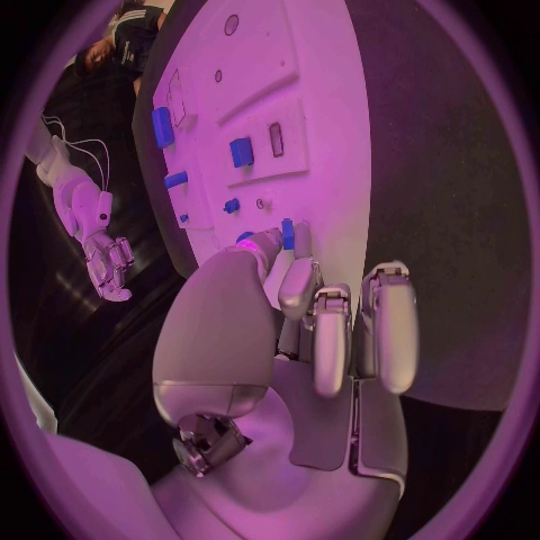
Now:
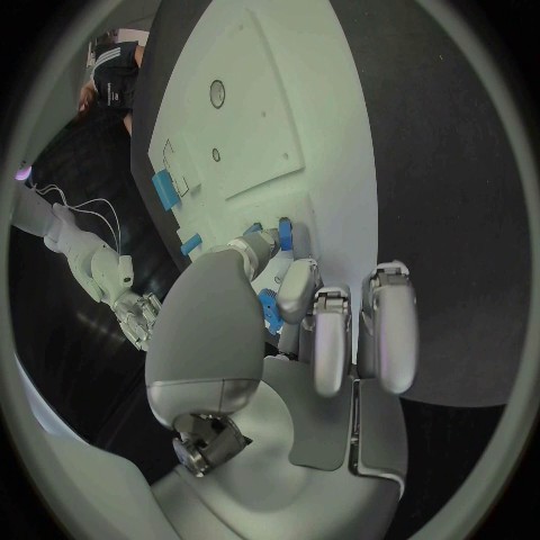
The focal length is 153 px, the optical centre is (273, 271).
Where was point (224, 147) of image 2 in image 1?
[227, 67]
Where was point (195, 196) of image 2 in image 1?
[189, 132]
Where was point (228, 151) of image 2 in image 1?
[231, 69]
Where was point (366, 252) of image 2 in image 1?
[361, 160]
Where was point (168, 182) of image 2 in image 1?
[166, 118]
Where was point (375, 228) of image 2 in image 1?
[370, 132]
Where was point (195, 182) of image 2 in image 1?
[192, 110]
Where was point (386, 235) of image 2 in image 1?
[382, 140]
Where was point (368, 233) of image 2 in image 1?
[363, 137]
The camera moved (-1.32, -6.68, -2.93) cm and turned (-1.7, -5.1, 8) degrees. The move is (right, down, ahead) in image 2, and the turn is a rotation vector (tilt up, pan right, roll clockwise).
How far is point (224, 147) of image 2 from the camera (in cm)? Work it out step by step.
Match in image 1: (227, 67)
Lens distortion: too large to triangulate
Depth ≈ 12.8 cm
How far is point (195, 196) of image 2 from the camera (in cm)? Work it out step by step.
Match in image 1: (189, 132)
Lens distortion: too large to triangulate
Depth ≈ 21.4 cm
